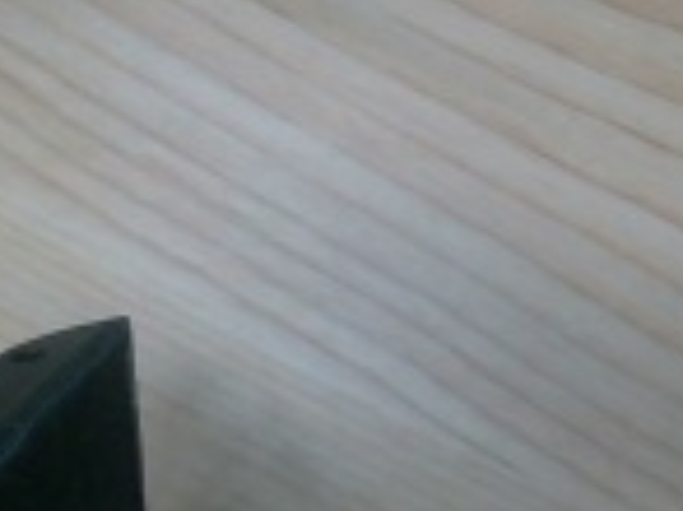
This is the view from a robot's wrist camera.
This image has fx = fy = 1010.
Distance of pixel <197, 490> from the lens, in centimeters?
10.9 centimeters from the camera.
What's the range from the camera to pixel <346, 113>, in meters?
Estimated at 0.136 meters.
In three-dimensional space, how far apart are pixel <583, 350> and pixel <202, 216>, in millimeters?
I'd say 50 millimeters.
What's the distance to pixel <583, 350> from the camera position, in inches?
Its depth is about 4.5 inches.
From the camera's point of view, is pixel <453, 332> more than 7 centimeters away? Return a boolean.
true
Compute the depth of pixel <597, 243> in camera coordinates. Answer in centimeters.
I'd estimate 12.1 centimeters.
